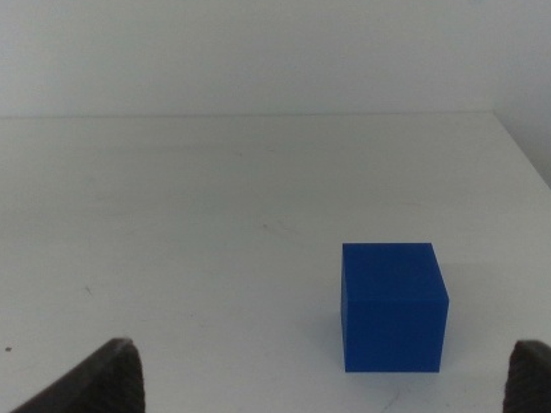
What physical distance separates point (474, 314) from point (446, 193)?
0.15 m

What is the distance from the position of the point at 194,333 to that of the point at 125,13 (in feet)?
1.24

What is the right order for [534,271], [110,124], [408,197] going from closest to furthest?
1. [534,271]
2. [408,197]
3. [110,124]

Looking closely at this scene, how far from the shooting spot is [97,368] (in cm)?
10.0

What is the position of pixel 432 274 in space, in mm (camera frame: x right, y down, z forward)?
(81, 35, 308)

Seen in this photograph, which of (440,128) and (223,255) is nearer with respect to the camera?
(223,255)

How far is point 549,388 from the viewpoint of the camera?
0.10 m

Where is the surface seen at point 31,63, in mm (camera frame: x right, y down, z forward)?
(-251, -147, 627)

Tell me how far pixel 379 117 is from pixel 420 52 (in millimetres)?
76

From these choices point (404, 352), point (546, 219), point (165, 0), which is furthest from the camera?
point (165, 0)

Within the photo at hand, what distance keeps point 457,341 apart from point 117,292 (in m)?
0.21

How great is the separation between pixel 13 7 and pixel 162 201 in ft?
0.91

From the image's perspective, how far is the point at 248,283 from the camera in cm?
39.1

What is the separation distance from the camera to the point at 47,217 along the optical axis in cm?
47.1

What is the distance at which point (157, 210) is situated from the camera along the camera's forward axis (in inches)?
18.74

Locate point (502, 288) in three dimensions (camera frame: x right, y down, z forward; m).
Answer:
(0.144, 0.052, 0.379)

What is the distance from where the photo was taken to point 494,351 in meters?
0.33

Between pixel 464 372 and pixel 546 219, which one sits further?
pixel 546 219

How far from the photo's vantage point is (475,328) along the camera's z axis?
34.9 cm

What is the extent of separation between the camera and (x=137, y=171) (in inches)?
21.11

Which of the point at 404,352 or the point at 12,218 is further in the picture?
the point at 12,218

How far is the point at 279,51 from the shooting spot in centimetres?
61.3
